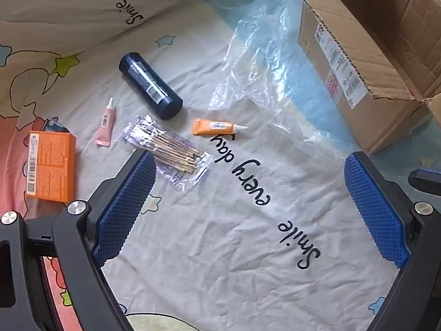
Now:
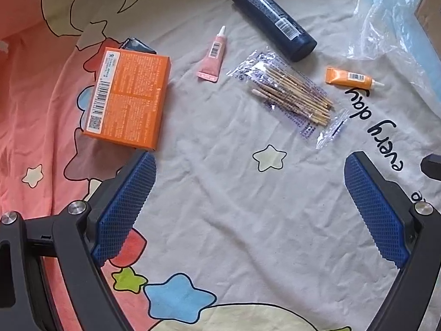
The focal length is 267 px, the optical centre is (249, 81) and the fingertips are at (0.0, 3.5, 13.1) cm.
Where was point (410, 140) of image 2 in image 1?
[276, 175]
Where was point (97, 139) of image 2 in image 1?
[37, 199]
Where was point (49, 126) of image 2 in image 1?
[7, 192]
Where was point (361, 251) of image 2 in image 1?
[233, 275]
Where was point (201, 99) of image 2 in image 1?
[100, 161]
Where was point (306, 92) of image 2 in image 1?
[174, 146]
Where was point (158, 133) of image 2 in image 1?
[74, 190]
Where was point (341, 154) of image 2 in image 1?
[206, 195]
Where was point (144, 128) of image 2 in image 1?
[61, 188]
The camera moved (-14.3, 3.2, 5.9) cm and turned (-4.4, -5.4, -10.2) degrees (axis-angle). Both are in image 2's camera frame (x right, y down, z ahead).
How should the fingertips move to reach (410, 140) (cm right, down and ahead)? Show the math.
Same point in image 1: (276, 175)
Lens distortion: too large to triangulate
Depth ≈ 26.5 cm
Right of the camera ≈ 18.8 cm
Down from the camera ≈ 6.9 cm
From the fingertips = (right, down, depth) - fingertips = (18.8, 6.9, 26.5) - (0.0, 3.5, 13.1) = (18.8, 3.4, 13.4) cm
Between the fingers? no
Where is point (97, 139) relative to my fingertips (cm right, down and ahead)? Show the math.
Same point in image 1: (37, 199)
Lens distortion: too large to triangulate
Depth ≈ 25.8 cm
Right of the camera ≈ -17.0 cm
Down from the camera ≈ 6.6 cm
From the fingertips = (right, down, depth) - fingertips = (-17.0, 6.6, 25.8) - (0.0, 3.5, 13.1) = (-17.0, 3.1, 12.7) cm
Between the fingers? no
